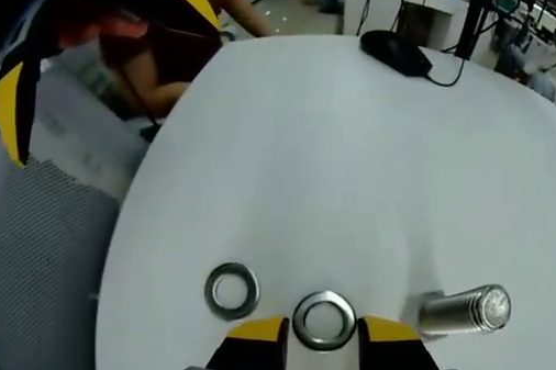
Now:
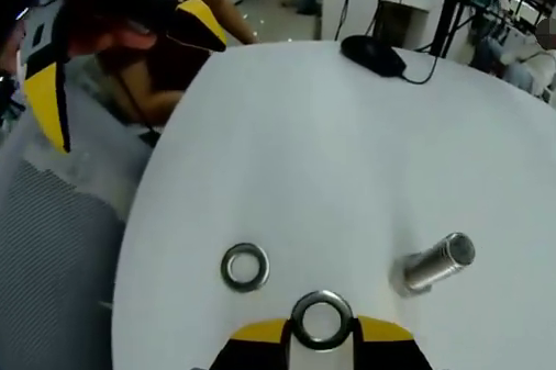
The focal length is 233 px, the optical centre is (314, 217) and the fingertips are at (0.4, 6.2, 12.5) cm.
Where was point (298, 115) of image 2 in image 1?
[309, 114]
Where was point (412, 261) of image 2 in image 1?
[432, 302]
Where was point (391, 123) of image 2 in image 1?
[415, 128]
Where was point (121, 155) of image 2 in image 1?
[119, 149]
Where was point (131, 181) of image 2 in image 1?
[126, 177]
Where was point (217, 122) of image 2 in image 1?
[218, 118]
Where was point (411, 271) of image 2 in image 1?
[429, 312]
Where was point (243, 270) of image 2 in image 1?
[229, 294]
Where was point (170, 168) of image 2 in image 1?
[165, 167]
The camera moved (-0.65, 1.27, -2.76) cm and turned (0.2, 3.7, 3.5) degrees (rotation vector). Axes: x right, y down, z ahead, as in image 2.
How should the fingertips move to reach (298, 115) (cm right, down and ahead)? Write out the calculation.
Same point in image 1: (309, 114)
Lens distortion: small
With the camera's turn undone = (309, 114) rotated by (-0.2, -3.7, -3.5) degrees = (288, 115)
Disparity in x = 288 - 298 = -10 px
Pixels from centre = 288 - 314 = -26 px
Depth = (focal length × move right - pixels from centre × move ahead) / disparity = (233 × (-0.65) - (-26) × (-2.76)) / (-10) = (-151.45 - 71.76) / (-10) = -223.21 / (-10) = 22.3 cm
Right of the camera ≈ -1.6 cm
Down from the camera ≈ -10.5 cm
Offset = (right, down, depth) - fingertips = (-1.6, -10.5, 22.3) - (0.4, 6.2, 12.5) = (-2.0, -16.7, 9.8) cm
Would the fingertips close on that exact spot? no
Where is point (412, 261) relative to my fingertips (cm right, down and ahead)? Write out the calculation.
Same point in image 1: (432, 302)
Lens distortion: too large to triangulate
Depth ≈ 13.7 cm
Right of the camera ≈ 6.2 cm
Down from the camera ≈ 2.8 cm
Offset = (right, down, depth) - fingertips = (6.2, 2.8, 13.7) - (0.4, 6.2, 12.5) = (5.8, -3.4, 1.2) cm
Would the fingertips close on that exact spot? no
